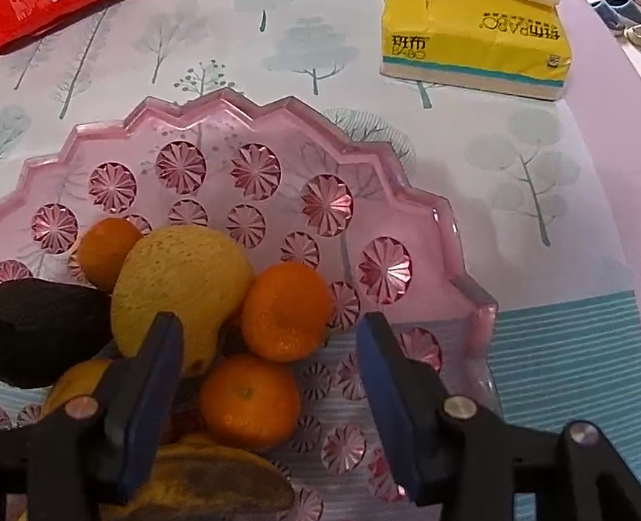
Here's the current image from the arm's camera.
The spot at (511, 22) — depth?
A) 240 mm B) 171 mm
A) 240 mm
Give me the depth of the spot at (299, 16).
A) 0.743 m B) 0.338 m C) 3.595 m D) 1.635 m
B) 0.338 m
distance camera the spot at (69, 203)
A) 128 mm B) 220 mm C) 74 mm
B) 220 mm
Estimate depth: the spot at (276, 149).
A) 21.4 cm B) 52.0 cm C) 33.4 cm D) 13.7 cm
A) 21.4 cm
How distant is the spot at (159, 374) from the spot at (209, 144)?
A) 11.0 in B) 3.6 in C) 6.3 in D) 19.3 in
C) 6.3 in
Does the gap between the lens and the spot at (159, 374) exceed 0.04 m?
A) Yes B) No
A) Yes
